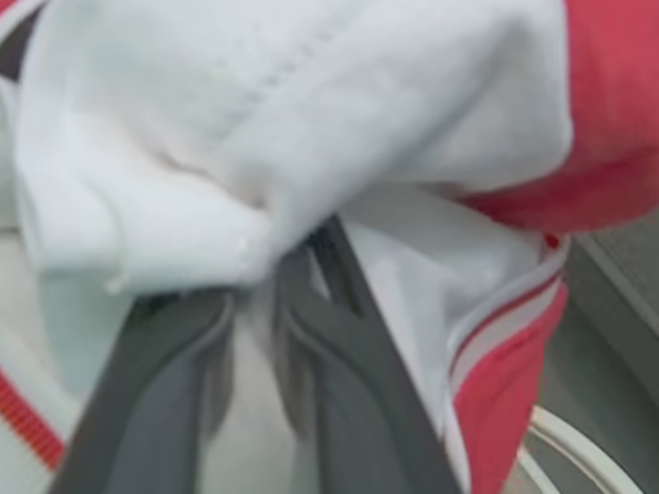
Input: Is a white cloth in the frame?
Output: yep
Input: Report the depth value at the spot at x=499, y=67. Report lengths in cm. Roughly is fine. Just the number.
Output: 9
